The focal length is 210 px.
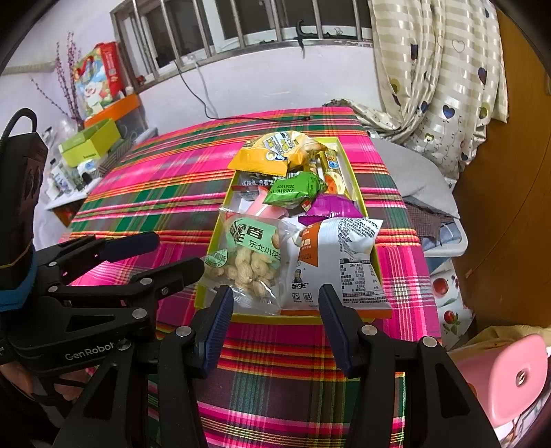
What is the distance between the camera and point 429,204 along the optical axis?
537 millimetres

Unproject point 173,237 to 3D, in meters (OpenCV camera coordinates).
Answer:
(-0.139, 0.004, 0.268)

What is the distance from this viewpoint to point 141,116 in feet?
2.47

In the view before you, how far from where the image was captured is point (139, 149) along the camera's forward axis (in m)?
0.60

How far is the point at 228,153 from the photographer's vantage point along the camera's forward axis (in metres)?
0.40

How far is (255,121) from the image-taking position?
51.0 cm

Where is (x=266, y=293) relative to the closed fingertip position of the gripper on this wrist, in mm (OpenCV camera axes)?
(-8, 11, 35)

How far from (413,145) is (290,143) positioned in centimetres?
69.6

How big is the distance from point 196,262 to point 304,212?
12.2 cm

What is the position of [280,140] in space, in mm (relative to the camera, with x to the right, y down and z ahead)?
(7, -119, 249)

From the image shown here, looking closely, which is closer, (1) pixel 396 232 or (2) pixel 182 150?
(1) pixel 396 232

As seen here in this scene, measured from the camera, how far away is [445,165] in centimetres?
62.8

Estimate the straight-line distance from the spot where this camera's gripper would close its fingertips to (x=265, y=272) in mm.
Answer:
41

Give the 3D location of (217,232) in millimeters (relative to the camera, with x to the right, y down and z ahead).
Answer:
(-60, -2, 217)

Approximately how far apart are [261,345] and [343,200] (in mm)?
155

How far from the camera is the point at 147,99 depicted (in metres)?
0.71

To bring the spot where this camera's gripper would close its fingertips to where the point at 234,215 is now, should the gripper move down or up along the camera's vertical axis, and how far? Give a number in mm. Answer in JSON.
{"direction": "up", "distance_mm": 54}

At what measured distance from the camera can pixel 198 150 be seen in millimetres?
444

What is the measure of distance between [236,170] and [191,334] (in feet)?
0.81

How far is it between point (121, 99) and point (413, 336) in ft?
3.70

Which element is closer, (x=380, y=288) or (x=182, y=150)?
(x=380, y=288)

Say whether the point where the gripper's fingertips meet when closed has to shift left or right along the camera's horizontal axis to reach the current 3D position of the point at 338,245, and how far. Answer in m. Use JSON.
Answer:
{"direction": "right", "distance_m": 0.044}

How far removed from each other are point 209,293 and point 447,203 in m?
0.75

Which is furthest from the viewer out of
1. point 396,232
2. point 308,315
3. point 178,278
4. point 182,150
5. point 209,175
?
point 182,150

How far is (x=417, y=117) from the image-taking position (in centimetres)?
51.8

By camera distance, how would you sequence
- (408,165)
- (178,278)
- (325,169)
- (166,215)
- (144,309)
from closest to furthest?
1. (144,309)
2. (178,278)
3. (325,169)
4. (166,215)
5. (408,165)

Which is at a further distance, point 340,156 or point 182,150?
point 182,150
